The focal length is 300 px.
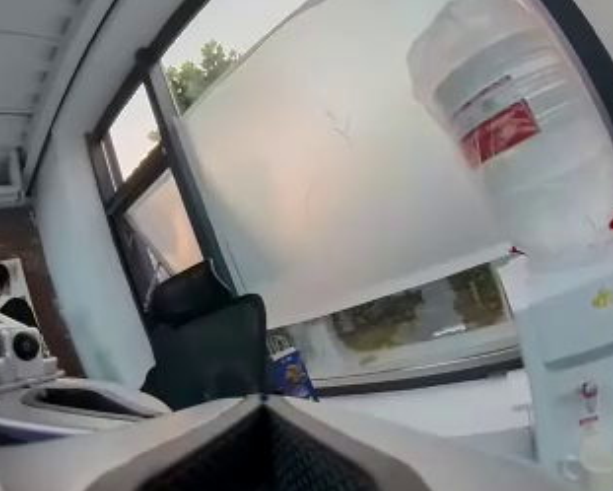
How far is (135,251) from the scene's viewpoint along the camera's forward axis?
6.297ft

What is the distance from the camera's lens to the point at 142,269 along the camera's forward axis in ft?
6.325

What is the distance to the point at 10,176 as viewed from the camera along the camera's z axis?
1843mm

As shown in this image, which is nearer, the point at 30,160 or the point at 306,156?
the point at 306,156

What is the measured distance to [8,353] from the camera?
111 mm

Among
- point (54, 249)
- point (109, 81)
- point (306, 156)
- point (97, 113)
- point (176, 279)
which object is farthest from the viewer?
point (54, 249)

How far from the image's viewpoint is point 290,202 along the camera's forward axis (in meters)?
1.274

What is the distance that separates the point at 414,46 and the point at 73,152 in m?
2.352

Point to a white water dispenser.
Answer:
[604, 320]

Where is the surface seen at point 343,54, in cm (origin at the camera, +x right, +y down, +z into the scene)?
(15.9, -73.3, 104.8)

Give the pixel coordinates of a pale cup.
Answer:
(598, 462)

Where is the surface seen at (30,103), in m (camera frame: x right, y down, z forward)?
(-2.018, -1.108, 1.552)

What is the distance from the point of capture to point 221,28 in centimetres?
127.9

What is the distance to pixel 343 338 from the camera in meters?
1.380

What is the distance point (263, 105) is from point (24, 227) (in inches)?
102.57

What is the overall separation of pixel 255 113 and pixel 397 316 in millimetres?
1085

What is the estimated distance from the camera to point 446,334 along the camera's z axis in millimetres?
1139

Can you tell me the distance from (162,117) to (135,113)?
1.690 ft
